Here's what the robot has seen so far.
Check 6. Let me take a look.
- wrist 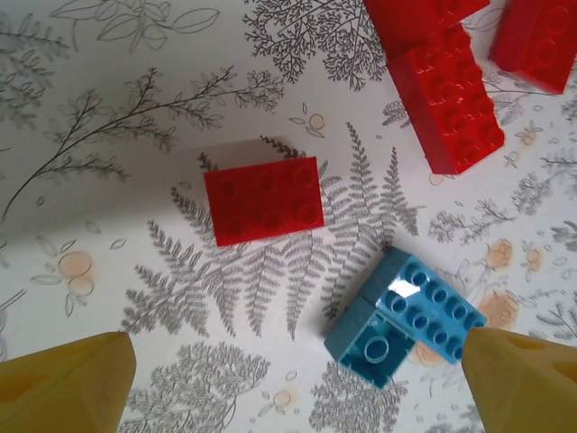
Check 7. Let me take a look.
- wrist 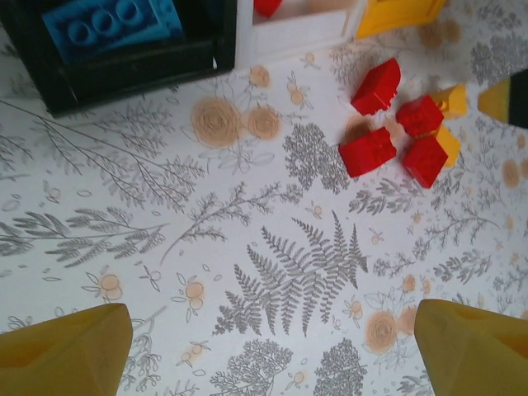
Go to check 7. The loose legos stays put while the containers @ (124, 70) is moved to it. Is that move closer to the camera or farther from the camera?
farther
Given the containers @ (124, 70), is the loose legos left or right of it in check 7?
right
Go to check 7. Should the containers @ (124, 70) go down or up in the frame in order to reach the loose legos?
down
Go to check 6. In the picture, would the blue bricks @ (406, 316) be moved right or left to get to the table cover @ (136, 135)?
left
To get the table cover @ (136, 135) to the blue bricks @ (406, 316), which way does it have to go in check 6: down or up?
down
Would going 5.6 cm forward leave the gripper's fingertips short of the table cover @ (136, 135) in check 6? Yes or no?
yes
